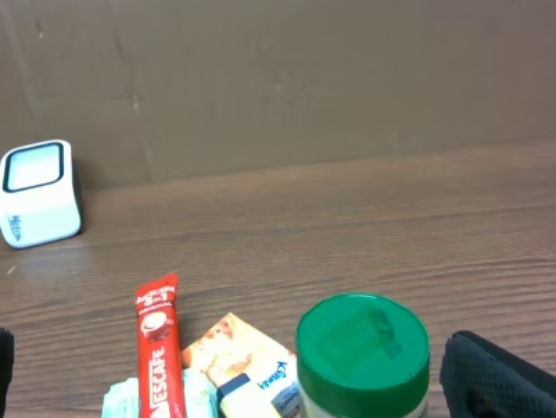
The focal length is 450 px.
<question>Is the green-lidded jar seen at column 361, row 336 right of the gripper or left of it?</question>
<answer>right</answer>
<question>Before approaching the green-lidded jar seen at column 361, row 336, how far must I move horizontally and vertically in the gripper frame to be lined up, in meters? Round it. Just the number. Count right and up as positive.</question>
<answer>0.06, -0.09</answer>
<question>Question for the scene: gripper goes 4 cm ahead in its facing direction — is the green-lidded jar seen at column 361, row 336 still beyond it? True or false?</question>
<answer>True.</answer>
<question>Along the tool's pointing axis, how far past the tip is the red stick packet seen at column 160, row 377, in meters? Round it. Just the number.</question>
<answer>0.13</answer>
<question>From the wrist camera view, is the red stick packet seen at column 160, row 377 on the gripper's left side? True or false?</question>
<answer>True.</answer>
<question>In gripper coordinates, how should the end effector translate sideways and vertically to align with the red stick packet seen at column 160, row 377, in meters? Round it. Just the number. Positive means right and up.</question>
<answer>-0.04, -0.14</answer>
